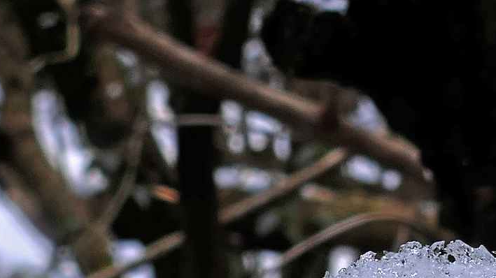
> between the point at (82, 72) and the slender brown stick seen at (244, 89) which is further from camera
The point at (82, 72) is more distant.
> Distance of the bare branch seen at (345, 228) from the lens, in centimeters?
64.4 centimeters or so.
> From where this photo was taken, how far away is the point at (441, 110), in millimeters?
The point at (441, 110) sits about 562 millimeters away.
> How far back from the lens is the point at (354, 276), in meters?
I'd say 0.386 meters.
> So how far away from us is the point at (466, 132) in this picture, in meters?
That's 0.559 meters.
